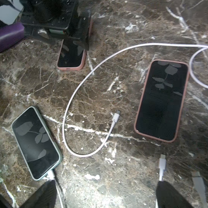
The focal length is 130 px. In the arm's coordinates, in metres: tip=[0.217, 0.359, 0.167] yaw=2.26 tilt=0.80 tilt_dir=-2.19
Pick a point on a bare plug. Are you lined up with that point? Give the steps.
Bare plug: pixel (162, 164)
Spot straight below the gripper: (126, 168)
Error right in the image ≈ 0.061 m
Error up in the image ≈ 0.008 m
Image right, in the arm's axes = (cos(yaw), sin(yaw)) = (cos(2.26), sin(2.26)) = (-0.636, 0.772)
Image up, in the arm's axes = (-sin(yaw), cos(yaw)) = (-0.772, -0.636)
Move = error right × image right + error up × image up = 0.061 × (-0.636, 0.772) + 0.008 × (-0.772, -0.636) = (-0.045, 0.042) m
New position = tip + move = (0.217, 0.359) + (-0.045, 0.042) = (0.172, 0.401) m
Distance to move = √((-0.045)² + 0.042²) = 0.062 m
Lined up (within 0.02 m)? 0.062 ≥ 0.02, so no
